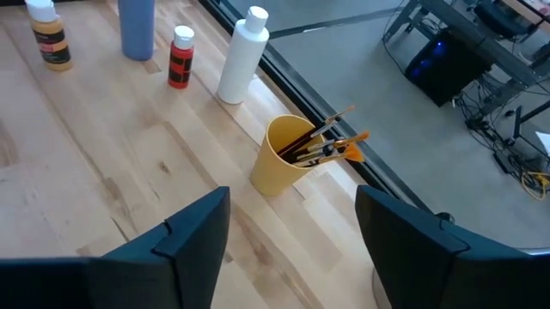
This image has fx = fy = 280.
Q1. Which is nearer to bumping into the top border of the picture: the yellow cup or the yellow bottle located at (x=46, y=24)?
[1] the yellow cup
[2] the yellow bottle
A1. [2] the yellow bottle

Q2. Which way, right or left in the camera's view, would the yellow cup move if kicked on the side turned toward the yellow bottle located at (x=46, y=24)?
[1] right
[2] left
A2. [1] right

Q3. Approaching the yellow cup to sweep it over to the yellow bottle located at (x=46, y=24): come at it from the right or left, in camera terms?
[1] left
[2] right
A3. [2] right

